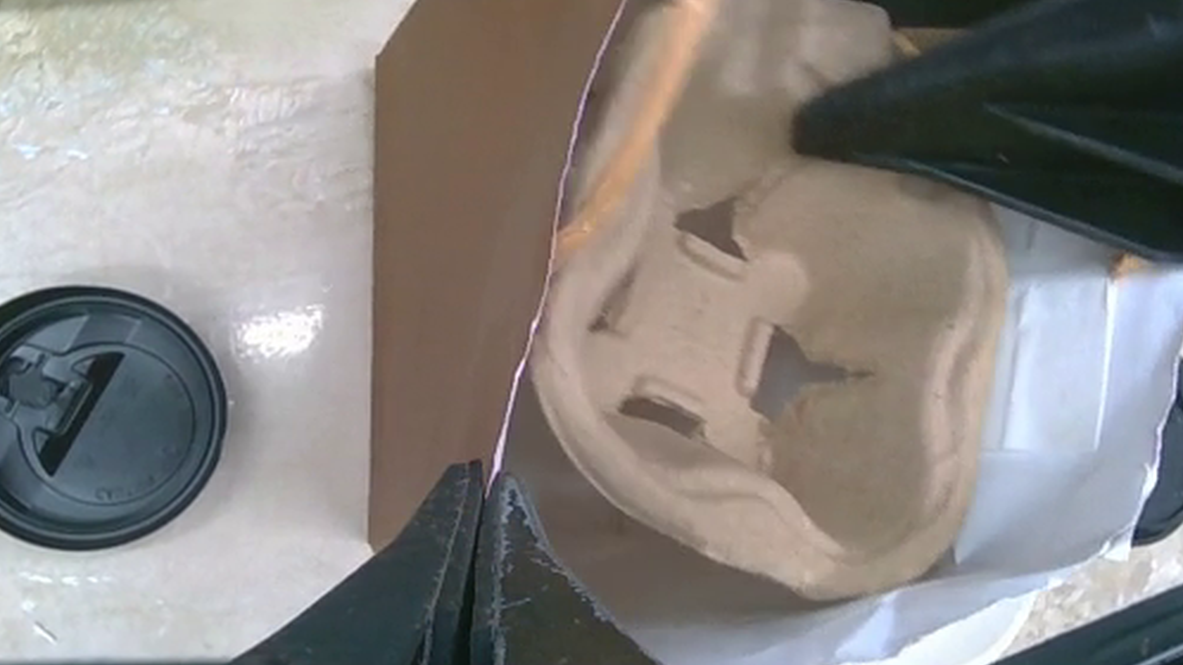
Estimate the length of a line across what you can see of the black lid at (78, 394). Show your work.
Real span ≈ 9.2 cm
Edges: (78, 288), (78, 547)
Span in pixels = 547 - 288 = 259 px
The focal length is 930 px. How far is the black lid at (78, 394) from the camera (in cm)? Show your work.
Distance from the camera = focal length * real span / span in pixels = 930 * 9.2 / 259 = 33.0 cm
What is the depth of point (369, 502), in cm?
38.6
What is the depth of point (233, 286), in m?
0.381
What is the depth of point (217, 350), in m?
0.375
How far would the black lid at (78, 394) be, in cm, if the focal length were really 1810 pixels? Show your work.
Distance from the camera = focal length * real span / span in pixels = 1810 * 9.2 / 259 = 64.3 cm
